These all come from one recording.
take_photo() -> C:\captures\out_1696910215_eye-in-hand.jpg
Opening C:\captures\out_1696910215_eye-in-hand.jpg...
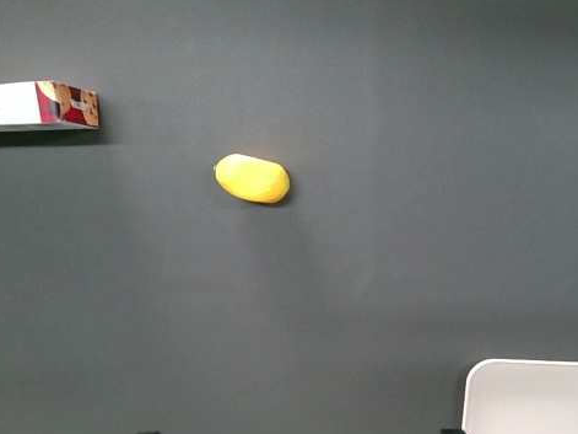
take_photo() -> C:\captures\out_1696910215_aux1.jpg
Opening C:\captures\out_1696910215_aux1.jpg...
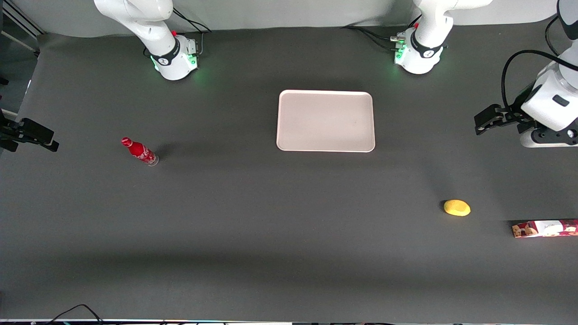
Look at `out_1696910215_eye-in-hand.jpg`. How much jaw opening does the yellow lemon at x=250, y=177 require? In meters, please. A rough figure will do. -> Approx. 0.05 m
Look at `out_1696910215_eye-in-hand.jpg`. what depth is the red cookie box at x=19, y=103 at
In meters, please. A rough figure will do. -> Approx. 0.48 m
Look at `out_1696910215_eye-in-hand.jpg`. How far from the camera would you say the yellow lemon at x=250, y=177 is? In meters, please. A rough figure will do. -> Approx. 0.54 m
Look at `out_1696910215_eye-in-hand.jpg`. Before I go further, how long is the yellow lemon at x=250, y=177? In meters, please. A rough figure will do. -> Approx. 0.09 m
